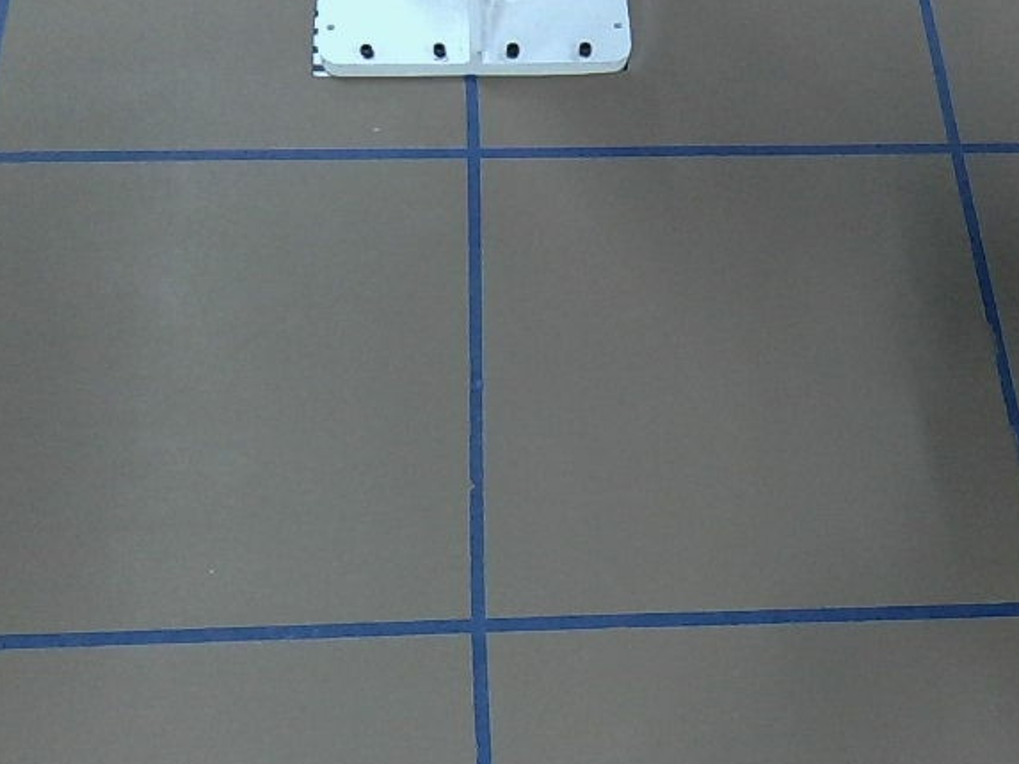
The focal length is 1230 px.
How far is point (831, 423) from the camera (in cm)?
91.5
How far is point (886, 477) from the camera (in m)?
0.894
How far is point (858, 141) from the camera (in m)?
1.023
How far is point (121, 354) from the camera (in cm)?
90.7
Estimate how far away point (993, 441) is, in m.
0.916
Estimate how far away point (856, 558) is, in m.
0.869
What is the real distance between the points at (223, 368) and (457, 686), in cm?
29.9
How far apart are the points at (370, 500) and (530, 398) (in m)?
0.139
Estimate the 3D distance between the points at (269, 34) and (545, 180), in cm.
27.0
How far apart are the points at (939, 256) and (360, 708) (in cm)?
56.9
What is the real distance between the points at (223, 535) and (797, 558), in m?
0.402
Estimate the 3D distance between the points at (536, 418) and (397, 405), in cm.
10.2
